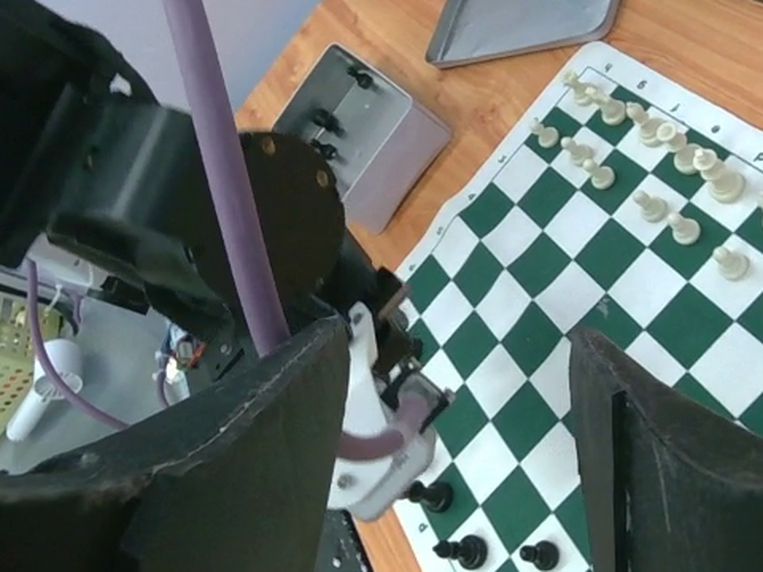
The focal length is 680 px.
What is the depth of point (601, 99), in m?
0.452
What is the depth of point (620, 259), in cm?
42.3
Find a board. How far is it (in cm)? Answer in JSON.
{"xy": [538, 259], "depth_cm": 46.5}
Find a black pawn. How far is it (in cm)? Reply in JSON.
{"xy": [468, 552], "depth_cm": 40.2}
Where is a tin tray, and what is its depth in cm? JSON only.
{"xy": [533, 0], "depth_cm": 57.8}
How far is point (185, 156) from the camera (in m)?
0.188
